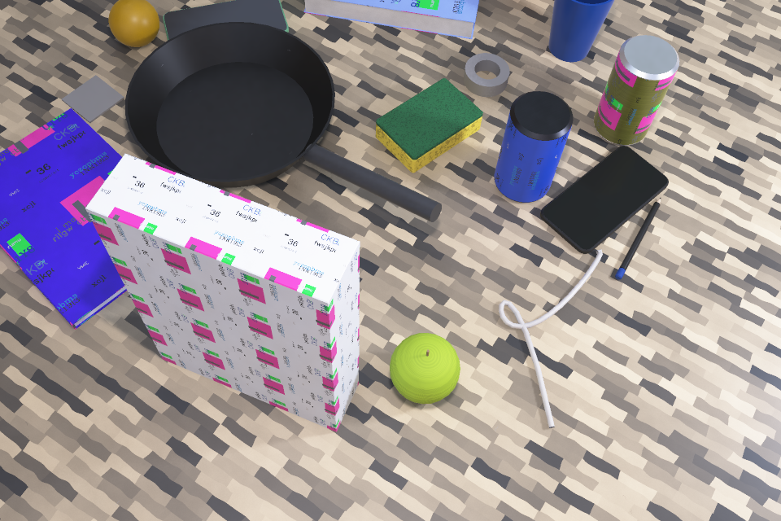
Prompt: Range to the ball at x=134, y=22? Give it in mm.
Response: It's roughly 996 millimetres from the lens.

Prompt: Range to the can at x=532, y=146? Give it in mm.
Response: It's roughly 853 millimetres from the lens.

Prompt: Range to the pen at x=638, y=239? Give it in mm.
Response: It's roughly 917 millimetres from the lens.

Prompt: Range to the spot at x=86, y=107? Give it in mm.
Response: It's roughly 989 millimetres from the lens.

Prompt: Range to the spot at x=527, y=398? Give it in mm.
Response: It's roughly 827 millimetres from the lens.

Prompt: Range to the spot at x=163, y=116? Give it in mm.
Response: It's roughly 984 millimetres from the lens.

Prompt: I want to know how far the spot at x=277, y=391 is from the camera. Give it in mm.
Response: Roughly 771 millimetres.

